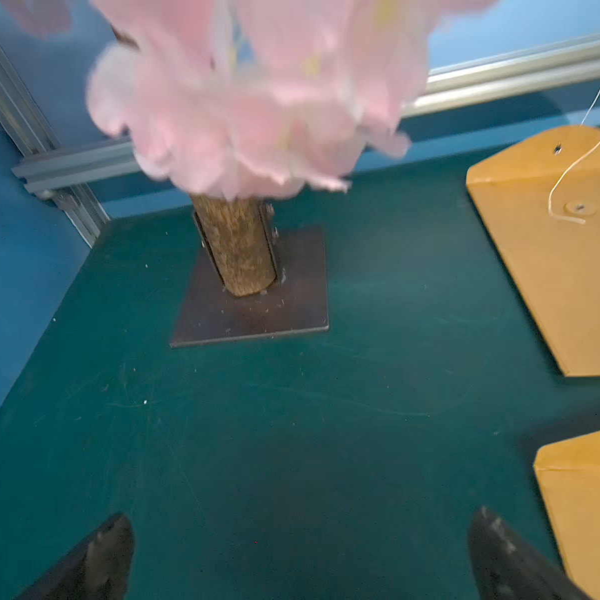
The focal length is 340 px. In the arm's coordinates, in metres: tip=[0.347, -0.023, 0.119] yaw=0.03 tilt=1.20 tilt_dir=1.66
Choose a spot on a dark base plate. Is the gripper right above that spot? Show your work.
Dark base plate: pixel (290, 309)
Going straight down, the gripper lands at: (333, 576)
Error right in the picture ~ -0.024 m
Error up in the picture ~ 0.184 m
Picture right, in the arm's axes = (cos(yaw), sin(yaw)) = (cos(0.03), sin(0.03)) = (1.000, 0.030)
Picture up, in the arm's axes = (-sin(yaw), cos(yaw)) = (-0.030, 1.000)
Move = error right * picture right + error up * picture up = -0.024 * (1.000, 0.030) + 0.184 * (-0.030, 1.000) = (-0.030, 0.183) m
Target = tip + move = (0.347, -0.023) + (-0.030, 0.183) = (0.317, 0.160) m
Distance to move = sqrt((-0.030)**2 + 0.183**2) = 0.185 m
Lined up (within 0.02 m)? 0.185 >= 0.02, so no
